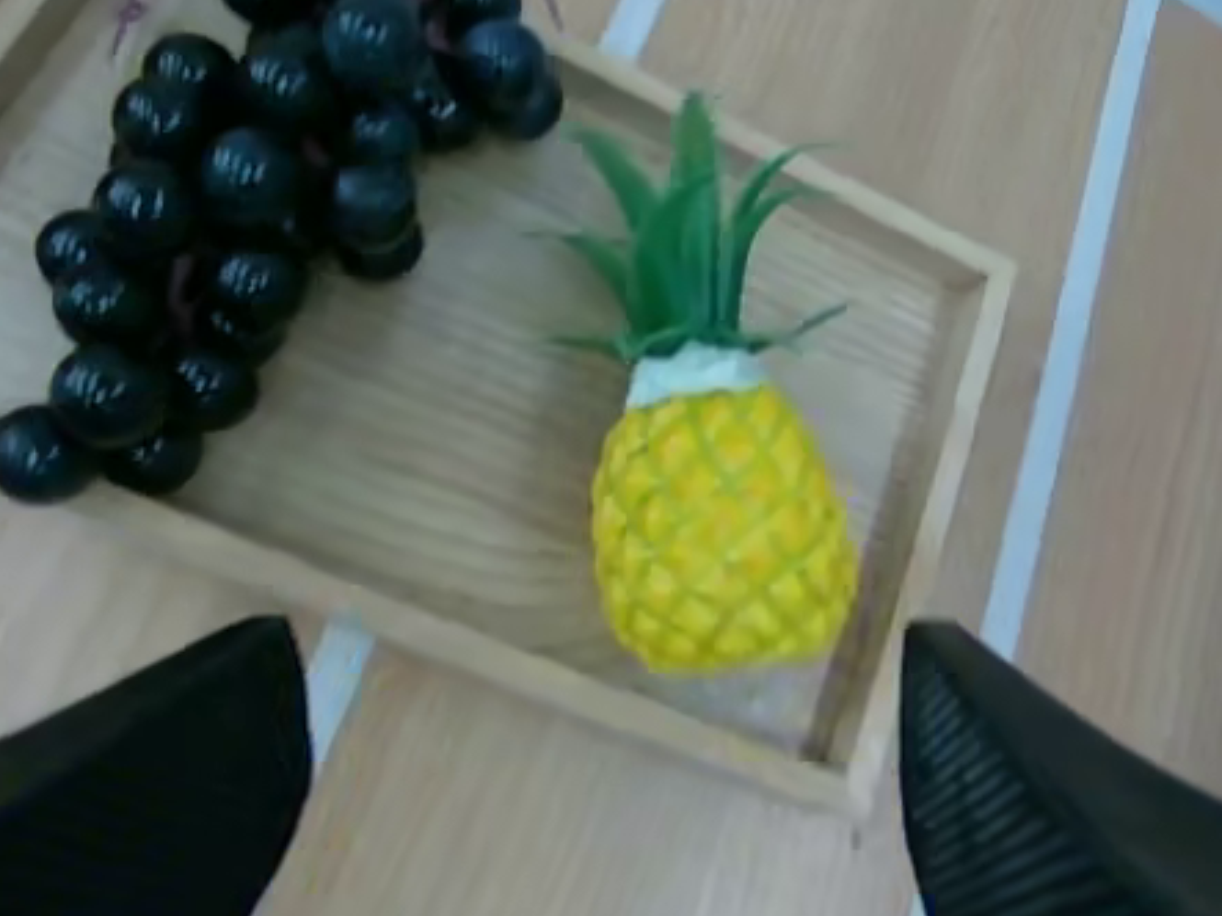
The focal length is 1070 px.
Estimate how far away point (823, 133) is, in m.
0.33
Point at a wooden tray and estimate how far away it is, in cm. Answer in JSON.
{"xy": [398, 489], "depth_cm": 25.9}
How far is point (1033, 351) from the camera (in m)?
0.34
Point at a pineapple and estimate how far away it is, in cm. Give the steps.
Position in the image: (724, 555)
Edges: (674, 122), (747, 666)
Size in the image = √((747 − 674)² + (666 − 122)²) = 549 px
Actual size ≈ 11.8 cm
Distance = focal length × actual size / size in the image = 1070 × 11.8 / 549 = 23.0 cm
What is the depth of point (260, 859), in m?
0.11
